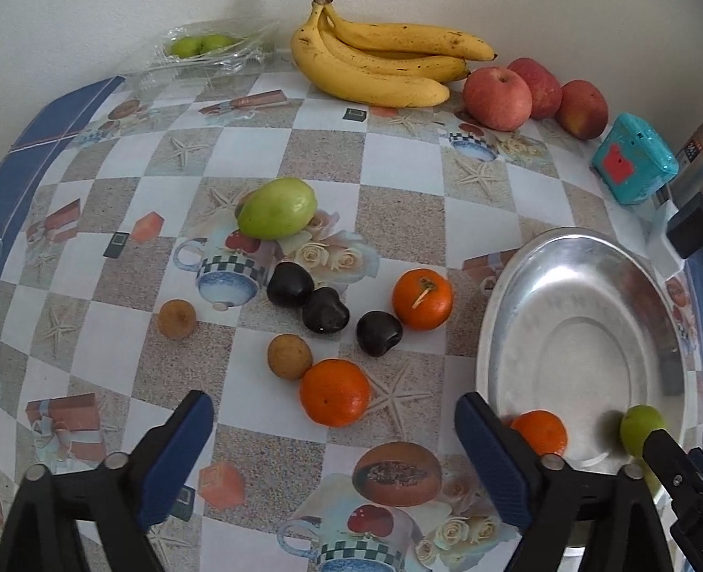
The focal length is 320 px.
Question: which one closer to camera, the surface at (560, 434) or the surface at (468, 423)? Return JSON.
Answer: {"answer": "surface at (468, 423)"}

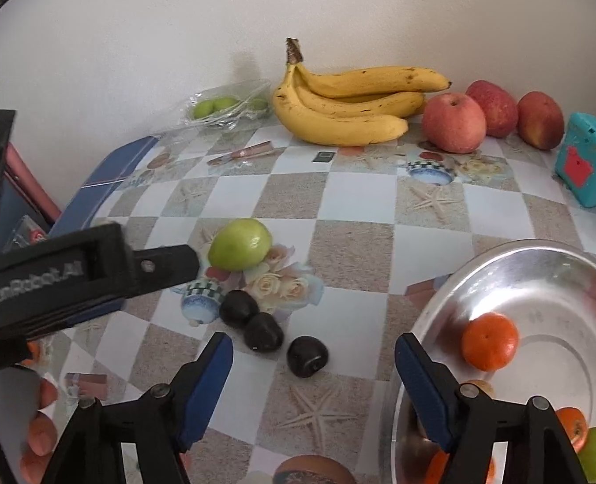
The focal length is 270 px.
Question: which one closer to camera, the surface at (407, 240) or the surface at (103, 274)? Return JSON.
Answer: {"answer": "surface at (103, 274)"}

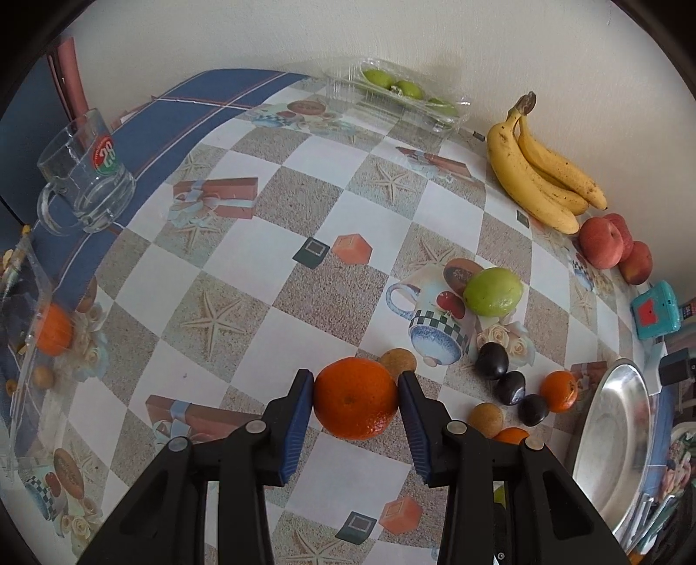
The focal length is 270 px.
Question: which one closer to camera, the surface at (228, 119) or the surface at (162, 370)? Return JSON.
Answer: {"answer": "surface at (162, 370)"}

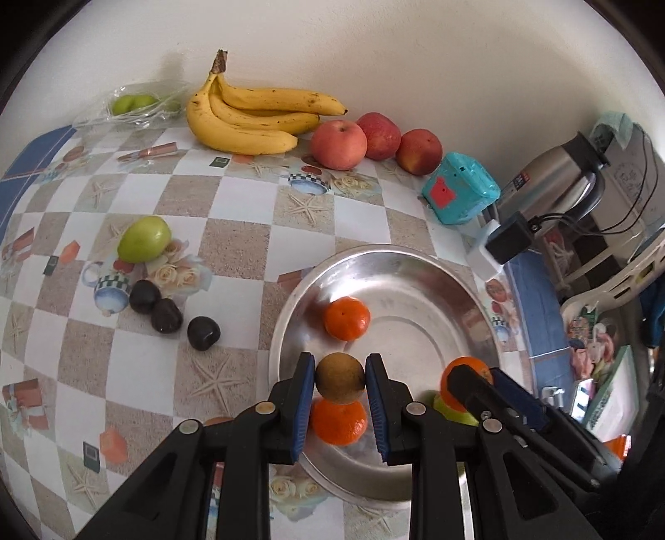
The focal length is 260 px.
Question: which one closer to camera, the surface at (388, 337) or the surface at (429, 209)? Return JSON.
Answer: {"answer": "surface at (388, 337)"}

